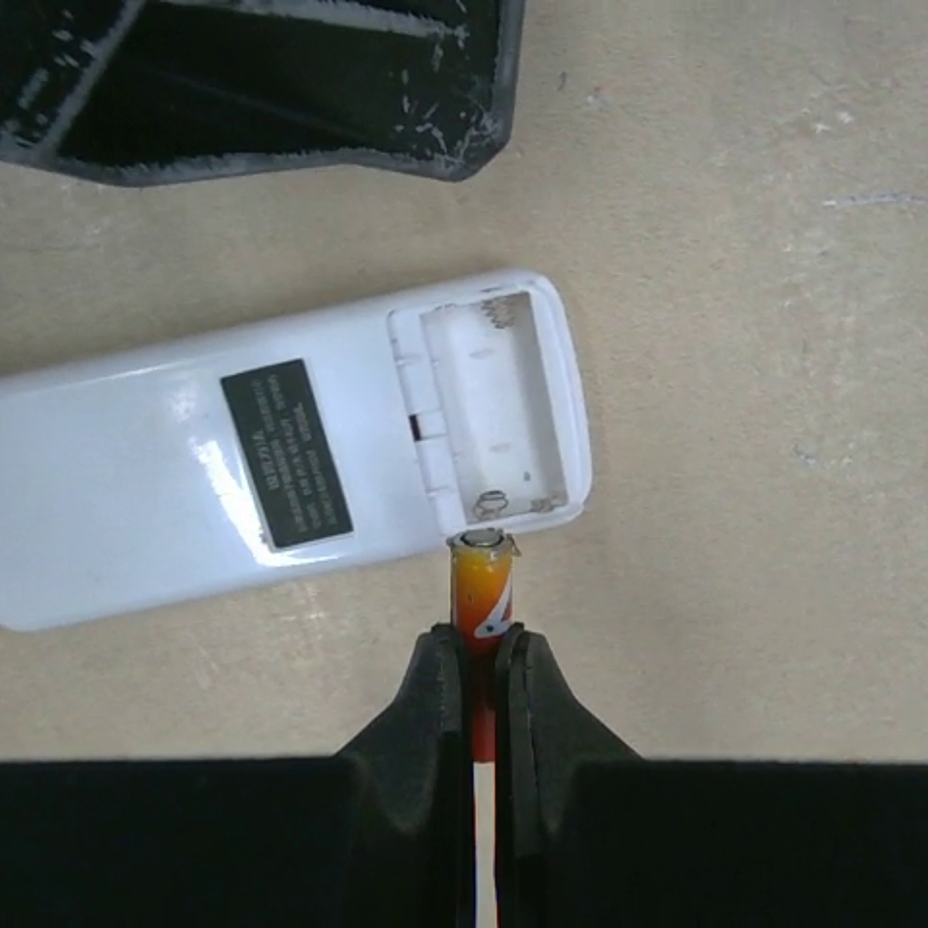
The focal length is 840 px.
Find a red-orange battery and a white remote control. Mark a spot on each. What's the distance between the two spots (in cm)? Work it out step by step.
Red-orange battery: pixel (482, 586), depth ~ 14.0 cm
White remote control: pixel (149, 474), depth ~ 16.8 cm
Gap in the image plane ~ 7.0 cm
Depth gap = 16.8 - 14.0 = 2.8 cm
Distance = sqrt(gap in the image plane**2 + depth gap**2) = sqrt(7.0**2 + 2.8**2) = 7.5 cm
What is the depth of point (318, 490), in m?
0.170
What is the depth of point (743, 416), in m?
0.189
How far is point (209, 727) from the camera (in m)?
0.205
